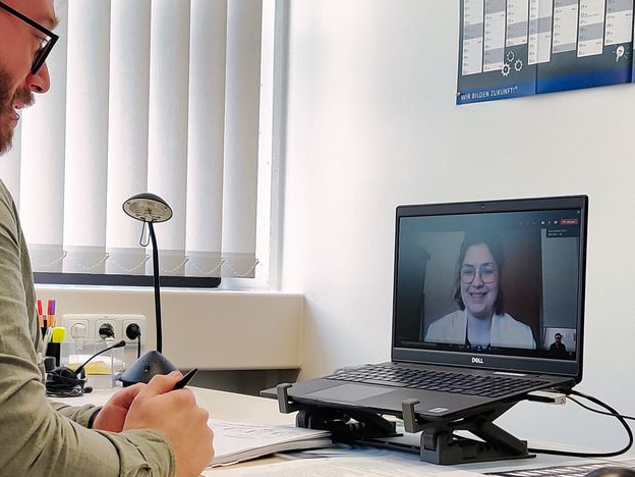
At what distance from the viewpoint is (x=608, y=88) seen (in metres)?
2.26

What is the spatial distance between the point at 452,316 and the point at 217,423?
1.25 ft

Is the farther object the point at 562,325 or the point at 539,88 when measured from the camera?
the point at 539,88

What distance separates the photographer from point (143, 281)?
9.32ft

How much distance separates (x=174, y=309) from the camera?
2.71 metres

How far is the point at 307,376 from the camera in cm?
296

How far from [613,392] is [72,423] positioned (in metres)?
1.46

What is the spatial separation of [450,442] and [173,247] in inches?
62.0

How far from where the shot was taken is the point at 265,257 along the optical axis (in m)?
3.10

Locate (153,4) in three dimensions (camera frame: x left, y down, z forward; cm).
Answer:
(43, -61, 286)

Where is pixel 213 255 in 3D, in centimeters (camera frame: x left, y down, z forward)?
(28, 4, 291)

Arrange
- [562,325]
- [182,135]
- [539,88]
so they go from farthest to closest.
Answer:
[182,135]
[539,88]
[562,325]

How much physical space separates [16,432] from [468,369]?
30.4 inches

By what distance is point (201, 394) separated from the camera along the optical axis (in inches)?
81.9

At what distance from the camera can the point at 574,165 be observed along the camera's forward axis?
232 centimetres

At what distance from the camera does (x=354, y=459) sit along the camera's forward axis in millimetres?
1377

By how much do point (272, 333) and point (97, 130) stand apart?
0.71m

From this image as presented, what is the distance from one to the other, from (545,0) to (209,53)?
959 millimetres

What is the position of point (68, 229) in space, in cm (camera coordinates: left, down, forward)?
(61, -2, 270)

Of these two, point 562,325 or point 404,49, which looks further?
point 404,49

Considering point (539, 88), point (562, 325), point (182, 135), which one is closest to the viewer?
point (562, 325)

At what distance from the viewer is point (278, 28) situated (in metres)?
3.15

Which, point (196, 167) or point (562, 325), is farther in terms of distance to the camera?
point (196, 167)
